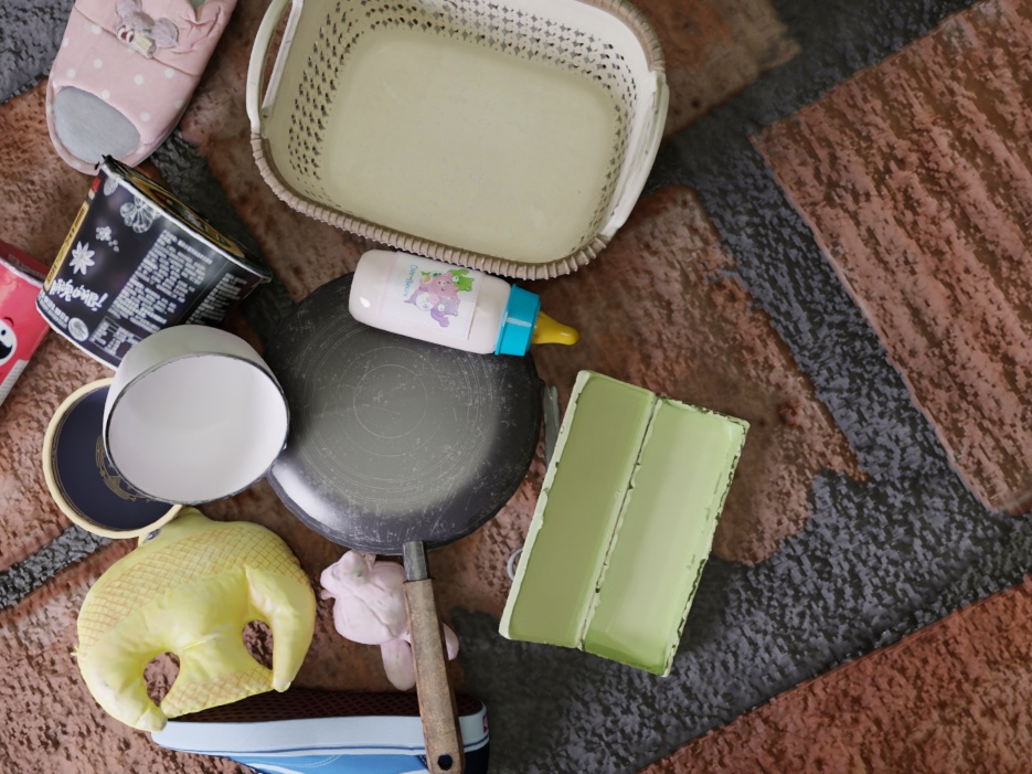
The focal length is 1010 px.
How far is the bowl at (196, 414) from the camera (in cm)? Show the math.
Endpoints: (103, 414), (288, 414)
Real span ≈ 11.8 cm
Apparent span = 288 - 103 = 185 px
Depth = focal length · real span / apparent span = 1010 · 11.8 / 185 = 64.4 cm
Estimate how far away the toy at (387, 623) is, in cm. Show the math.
Endpoints: (322, 571), (415, 688)
Real span ≈ 10.6 cm
Apparent span = √((415 - 322)² + (688 - 571)²) = 149 px
Depth = focal length · real span / apparent span = 1010 · 10.6 / 149 = 71.9 cm
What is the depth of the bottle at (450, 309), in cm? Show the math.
Endpoints: (351, 280), (577, 338)
Real span ≈ 14.8 cm
Apparent span = √((577 - 351)² + (338 - 280)²) = 233 px
Depth = focal length · real span / apparent span = 1010 · 14.8 / 233 = 64.2 cm
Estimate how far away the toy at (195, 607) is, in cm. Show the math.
Endpoints: (76, 622), (315, 622)
Real span ≈ 16.9 cm
Apparent span = 315 - 76 = 239 px
Depth = focal length · real span / apparent span = 1010 · 16.9 / 239 = 71.4 cm
